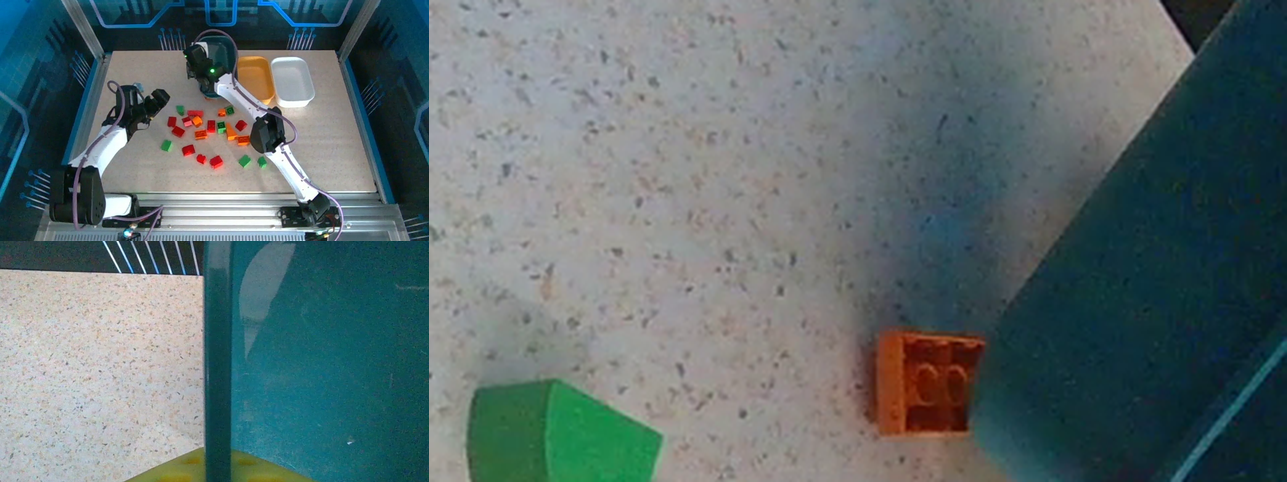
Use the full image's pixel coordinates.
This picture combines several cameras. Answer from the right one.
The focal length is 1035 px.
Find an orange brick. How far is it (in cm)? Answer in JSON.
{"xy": [925, 377], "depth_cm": 32.3}
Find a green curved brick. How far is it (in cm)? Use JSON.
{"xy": [560, 470], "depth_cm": 21.1}
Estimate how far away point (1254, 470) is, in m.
0.354
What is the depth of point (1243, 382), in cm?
22.8
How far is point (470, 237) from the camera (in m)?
0.236
